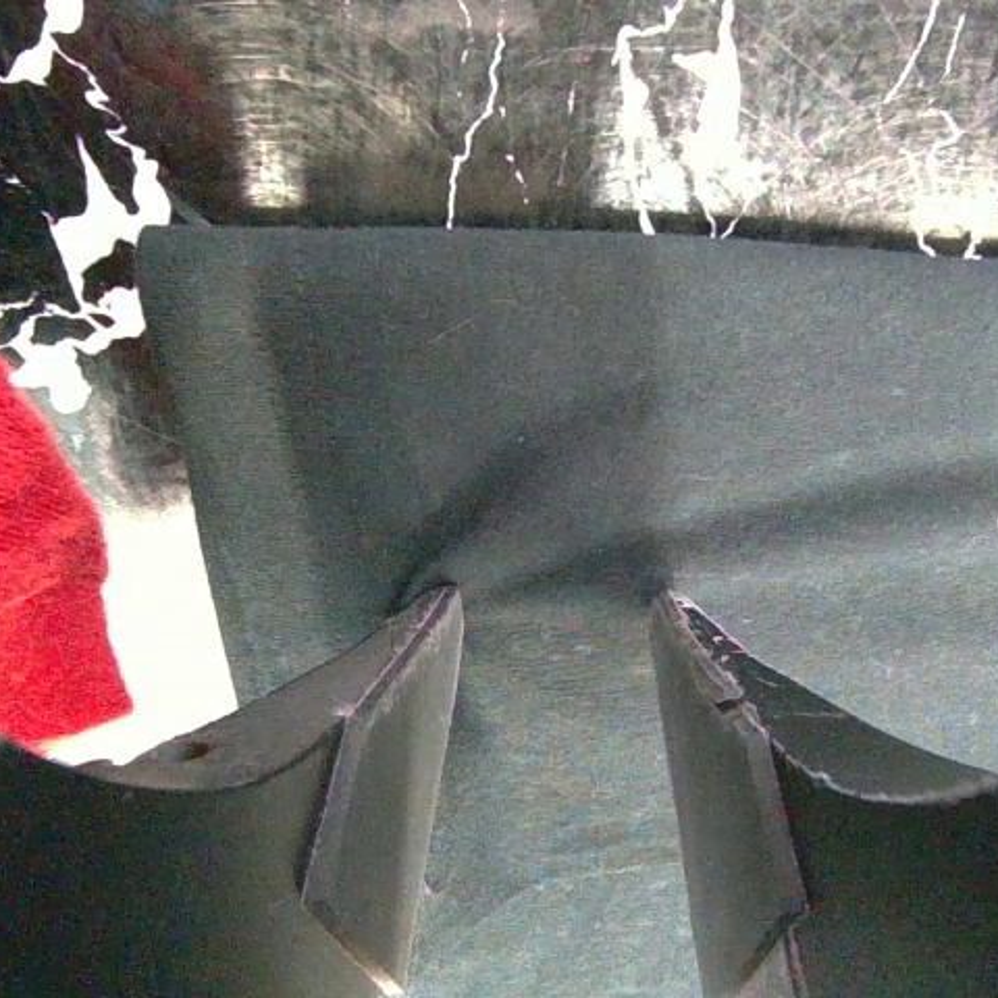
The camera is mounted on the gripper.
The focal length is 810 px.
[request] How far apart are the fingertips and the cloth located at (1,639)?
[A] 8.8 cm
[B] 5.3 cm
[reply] [A]
